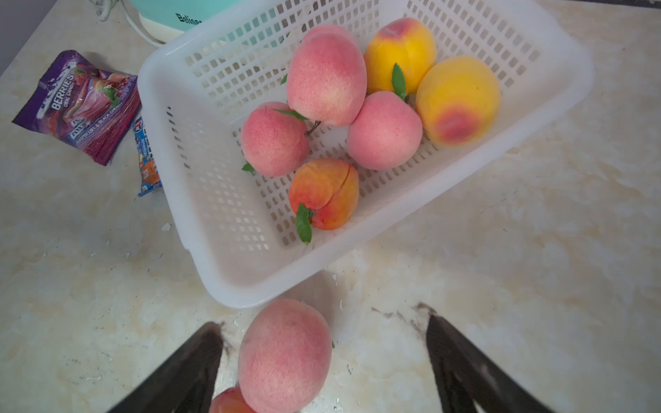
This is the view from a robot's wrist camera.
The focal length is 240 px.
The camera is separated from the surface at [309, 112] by 20.8 centimetres.
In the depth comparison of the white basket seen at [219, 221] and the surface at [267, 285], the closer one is the surface at [267, 285].
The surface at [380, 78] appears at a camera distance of 26.0 centimetres.
